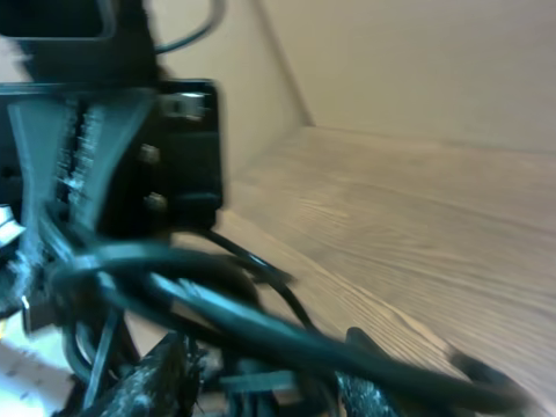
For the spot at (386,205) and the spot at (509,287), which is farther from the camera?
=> The spot at (386,205).
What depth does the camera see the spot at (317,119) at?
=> 43.2 inches.
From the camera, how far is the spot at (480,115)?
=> 26.3 inches.
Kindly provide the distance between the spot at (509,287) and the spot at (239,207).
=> 24.7 inches.
